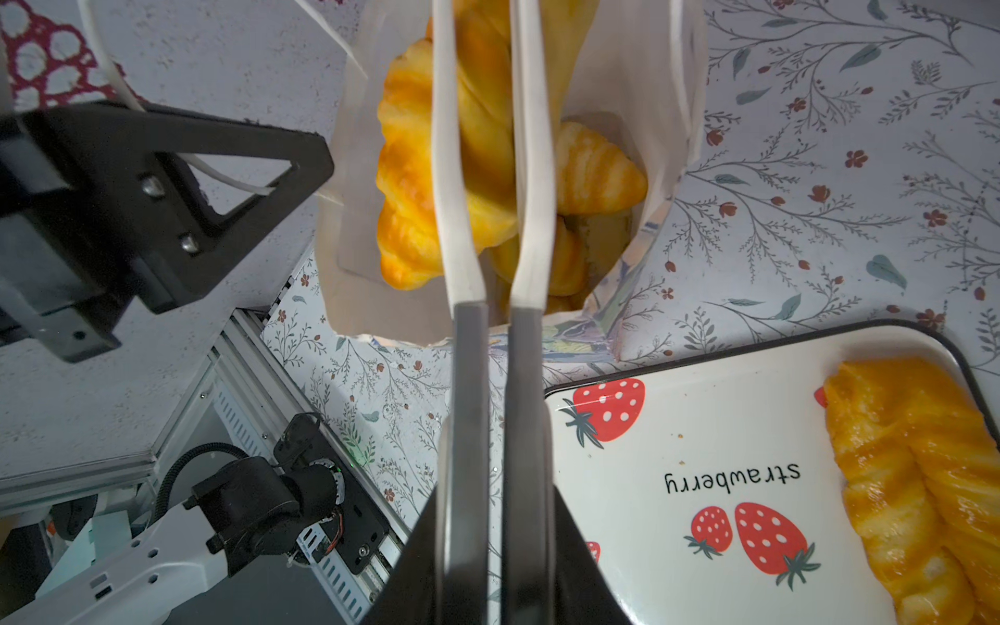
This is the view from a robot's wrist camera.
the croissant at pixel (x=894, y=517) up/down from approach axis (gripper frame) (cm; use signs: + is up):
-15
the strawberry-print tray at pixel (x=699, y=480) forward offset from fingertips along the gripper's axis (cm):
15
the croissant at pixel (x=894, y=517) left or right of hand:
right
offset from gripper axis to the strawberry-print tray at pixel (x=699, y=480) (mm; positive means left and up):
-189, -191
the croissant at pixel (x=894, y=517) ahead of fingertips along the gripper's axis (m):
0.09
